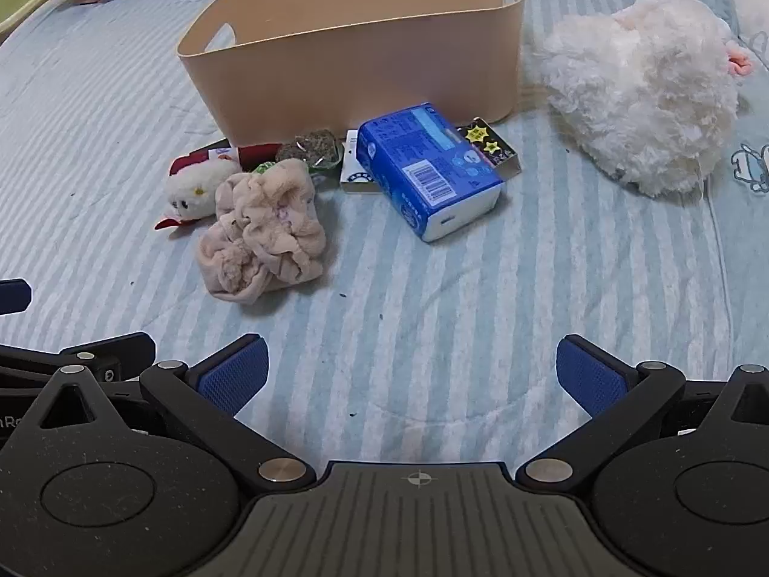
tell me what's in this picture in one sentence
a gripper with two open jaws faces a few small items, including a packet with a barcode, a scrunched-up fabric piece and soft toys, gathered near an open bin on some bedding.
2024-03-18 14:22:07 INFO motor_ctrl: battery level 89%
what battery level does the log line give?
89%
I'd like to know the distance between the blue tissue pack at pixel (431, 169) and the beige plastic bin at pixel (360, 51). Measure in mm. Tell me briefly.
105 mm
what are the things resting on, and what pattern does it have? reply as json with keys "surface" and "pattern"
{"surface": "fabric bedding", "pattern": "stripes"}
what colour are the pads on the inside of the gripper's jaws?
dark blue
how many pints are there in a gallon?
there are 8 pints in a gallon.
